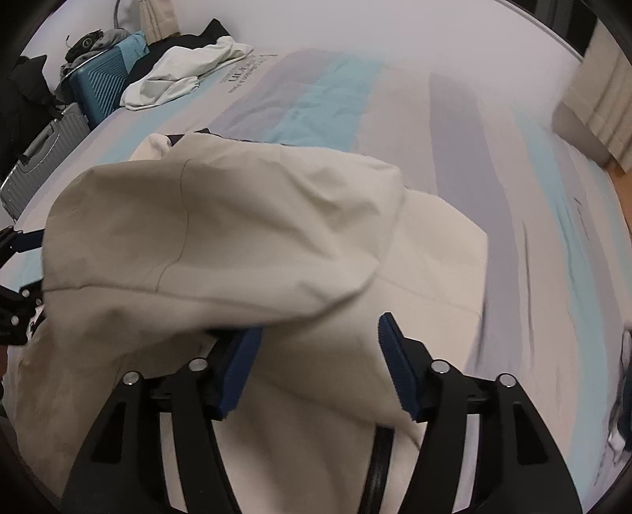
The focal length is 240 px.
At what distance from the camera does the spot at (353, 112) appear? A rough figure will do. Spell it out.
forty-two centimetres

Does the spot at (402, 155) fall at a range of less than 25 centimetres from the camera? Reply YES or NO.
NO

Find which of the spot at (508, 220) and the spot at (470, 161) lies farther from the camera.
the spot at (470, 161)

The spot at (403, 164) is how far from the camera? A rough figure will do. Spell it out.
thirty-five centimetres

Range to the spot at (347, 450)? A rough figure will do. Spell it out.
fourteen centimetres

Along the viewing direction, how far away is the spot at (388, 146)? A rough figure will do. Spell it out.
thirty-seven centimetres

